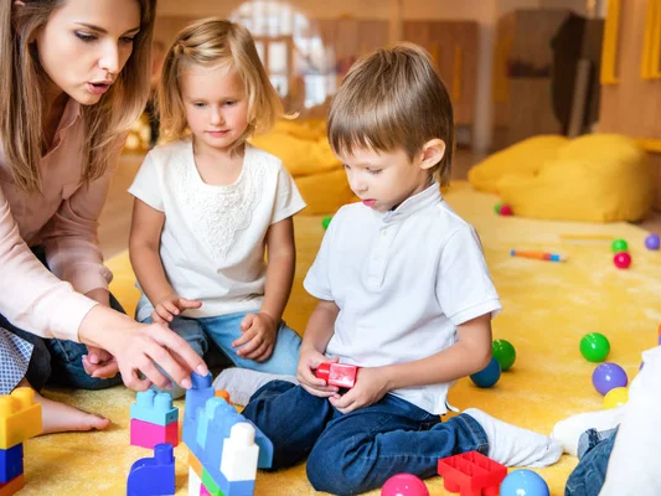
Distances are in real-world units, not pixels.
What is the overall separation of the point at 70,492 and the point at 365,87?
2.17 ft

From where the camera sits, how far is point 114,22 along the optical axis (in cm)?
114

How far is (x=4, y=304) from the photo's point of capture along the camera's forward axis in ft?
3.60

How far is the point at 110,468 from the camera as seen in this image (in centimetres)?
107

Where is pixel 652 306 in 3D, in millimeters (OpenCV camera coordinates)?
(795, 145, 1951)

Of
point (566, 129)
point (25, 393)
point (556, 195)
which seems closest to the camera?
point (25, 393)

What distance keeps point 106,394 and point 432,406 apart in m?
0.57

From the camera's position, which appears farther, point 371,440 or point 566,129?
point 566,129

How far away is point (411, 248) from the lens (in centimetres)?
112

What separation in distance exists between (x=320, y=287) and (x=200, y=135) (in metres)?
0.41

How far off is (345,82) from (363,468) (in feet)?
1.75

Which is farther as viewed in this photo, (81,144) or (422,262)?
(81,144)

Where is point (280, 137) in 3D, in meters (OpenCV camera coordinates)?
(-0.22, -0.50, 3.56)

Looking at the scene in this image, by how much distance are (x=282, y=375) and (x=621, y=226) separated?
86.7 inches

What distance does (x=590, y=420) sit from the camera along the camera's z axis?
1.13 meters

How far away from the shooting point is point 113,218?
3075 mm

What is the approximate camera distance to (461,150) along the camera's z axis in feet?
22.8

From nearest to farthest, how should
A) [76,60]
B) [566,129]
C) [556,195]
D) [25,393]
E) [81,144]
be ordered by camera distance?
[25,393] < [76,60] < [81,144] < [556,195] < [566,129]

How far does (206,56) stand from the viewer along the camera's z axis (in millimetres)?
1391

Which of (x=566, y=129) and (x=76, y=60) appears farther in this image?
(x=566, y=129)

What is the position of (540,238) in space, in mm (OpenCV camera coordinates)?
(764, -34, 2886)

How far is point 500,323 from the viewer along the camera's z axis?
180cm

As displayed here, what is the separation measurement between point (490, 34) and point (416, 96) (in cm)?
620
